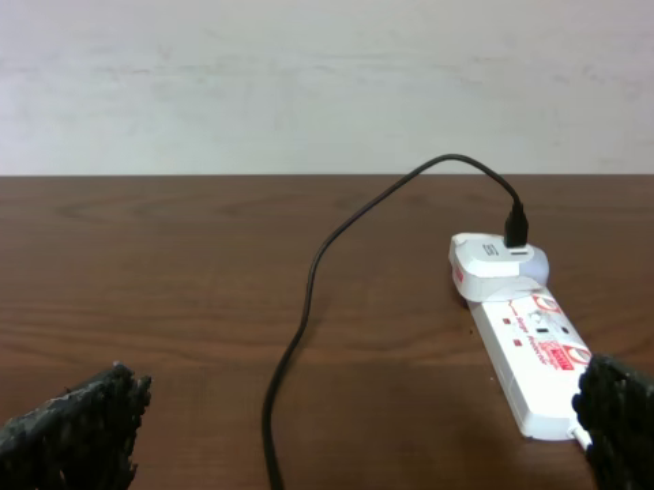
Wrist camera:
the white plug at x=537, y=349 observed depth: 29.8 cm
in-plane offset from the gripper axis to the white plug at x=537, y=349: 12.7 cm to the right, 11.8 cm down
